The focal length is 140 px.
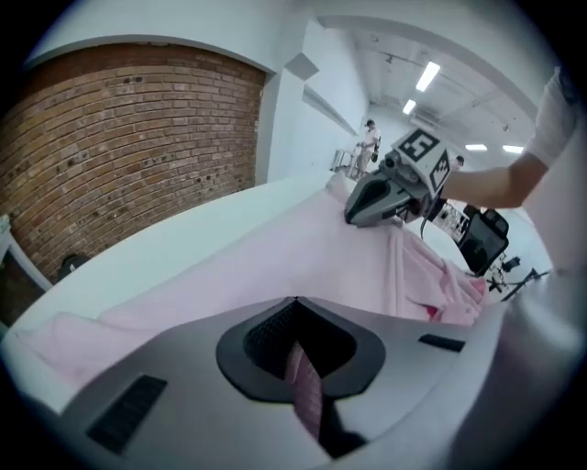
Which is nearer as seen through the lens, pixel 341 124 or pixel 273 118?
pixel 273 118

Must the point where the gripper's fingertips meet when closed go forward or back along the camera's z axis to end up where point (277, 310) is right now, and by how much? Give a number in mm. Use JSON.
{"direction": "back", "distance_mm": 28}

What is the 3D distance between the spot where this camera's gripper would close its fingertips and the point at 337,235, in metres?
0.113

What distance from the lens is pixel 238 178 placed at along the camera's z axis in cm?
137.1

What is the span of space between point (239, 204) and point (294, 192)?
12.4cm

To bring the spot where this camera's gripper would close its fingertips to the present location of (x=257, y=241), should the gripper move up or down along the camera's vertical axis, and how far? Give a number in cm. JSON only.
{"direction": "up", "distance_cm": 4.2}

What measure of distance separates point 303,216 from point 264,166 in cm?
144.3

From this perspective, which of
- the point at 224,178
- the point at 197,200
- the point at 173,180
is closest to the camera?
the point at 173,180

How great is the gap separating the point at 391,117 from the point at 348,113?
305.4cm

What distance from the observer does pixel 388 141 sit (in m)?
4.330

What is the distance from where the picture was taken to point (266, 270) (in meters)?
0.137

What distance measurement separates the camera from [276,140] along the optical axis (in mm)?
1283

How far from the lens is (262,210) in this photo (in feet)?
0.698

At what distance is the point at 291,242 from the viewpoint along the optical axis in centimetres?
16.3

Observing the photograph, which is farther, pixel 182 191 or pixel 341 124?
pixel 341 124

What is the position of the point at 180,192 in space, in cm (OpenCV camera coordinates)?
(-89.5, -30.9, 89.1)

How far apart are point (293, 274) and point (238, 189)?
1.537 metres

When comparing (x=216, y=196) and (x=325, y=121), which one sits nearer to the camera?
(x=216, y=196)

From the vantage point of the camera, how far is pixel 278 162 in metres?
1.498

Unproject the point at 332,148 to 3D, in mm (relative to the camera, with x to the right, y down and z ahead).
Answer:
(1026, -2227, 3313)

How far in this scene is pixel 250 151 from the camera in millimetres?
1312

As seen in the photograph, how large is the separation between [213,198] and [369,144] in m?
4.130

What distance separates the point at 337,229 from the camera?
8.14 inches

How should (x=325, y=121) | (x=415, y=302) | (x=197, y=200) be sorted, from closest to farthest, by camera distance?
(x=415, y=302) < (x=197, y=200) < (x=325, y=121)

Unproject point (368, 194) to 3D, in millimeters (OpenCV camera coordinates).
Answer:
(133, -67, 227)

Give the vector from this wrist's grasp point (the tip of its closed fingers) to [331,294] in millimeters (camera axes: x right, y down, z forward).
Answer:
(31, 12, 24)

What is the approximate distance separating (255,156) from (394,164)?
1545 millimetres
